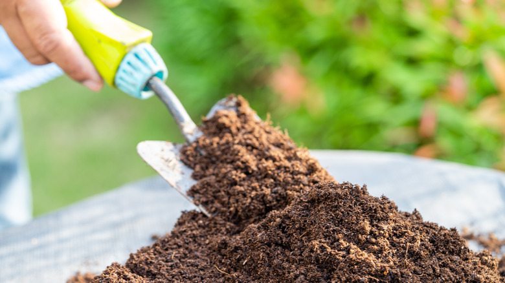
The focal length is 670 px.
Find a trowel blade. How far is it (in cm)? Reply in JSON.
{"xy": [169, 165], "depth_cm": 57.1}
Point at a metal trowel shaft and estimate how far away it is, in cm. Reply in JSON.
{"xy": [175, 109], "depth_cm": 59.1}
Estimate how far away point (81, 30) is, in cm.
57.6
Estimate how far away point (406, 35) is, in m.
0.854
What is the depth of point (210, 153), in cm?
57.9
